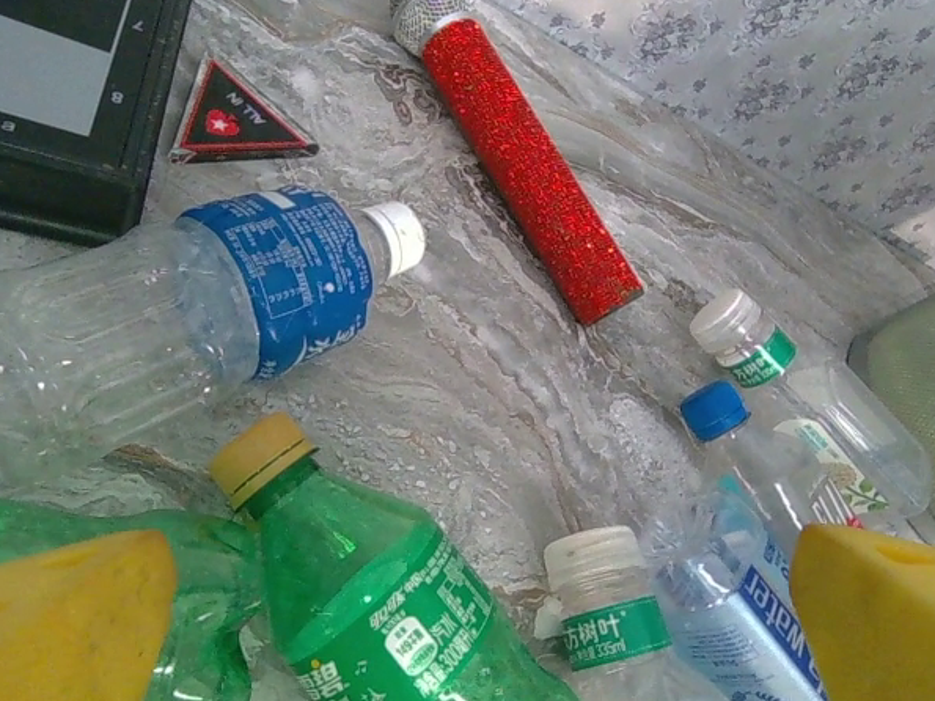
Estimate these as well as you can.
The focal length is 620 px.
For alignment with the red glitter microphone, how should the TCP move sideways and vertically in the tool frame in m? Right by 0.022 metres and up by 0.019 metres.
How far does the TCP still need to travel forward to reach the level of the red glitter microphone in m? Approximately 0.281 metres.
